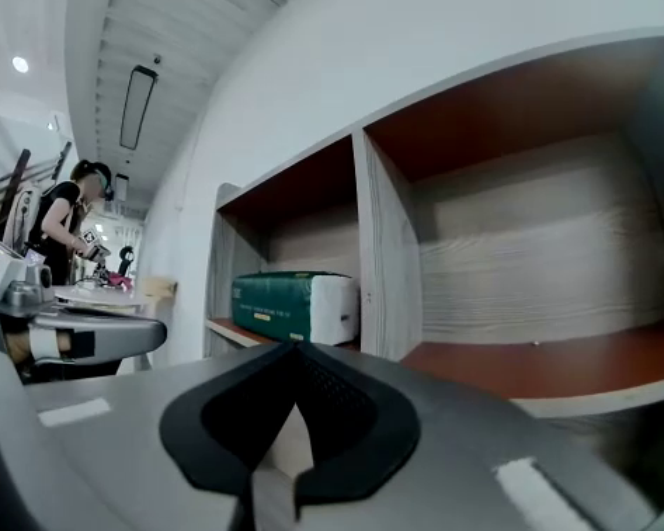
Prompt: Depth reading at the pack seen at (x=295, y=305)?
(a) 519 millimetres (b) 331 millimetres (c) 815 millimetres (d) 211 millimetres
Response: d

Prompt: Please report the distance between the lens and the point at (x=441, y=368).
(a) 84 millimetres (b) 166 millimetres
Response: b

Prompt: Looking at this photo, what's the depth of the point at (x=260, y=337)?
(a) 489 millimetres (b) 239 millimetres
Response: b

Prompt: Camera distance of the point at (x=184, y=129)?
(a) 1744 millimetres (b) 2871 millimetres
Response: a

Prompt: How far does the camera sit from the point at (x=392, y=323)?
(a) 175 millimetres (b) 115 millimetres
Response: a

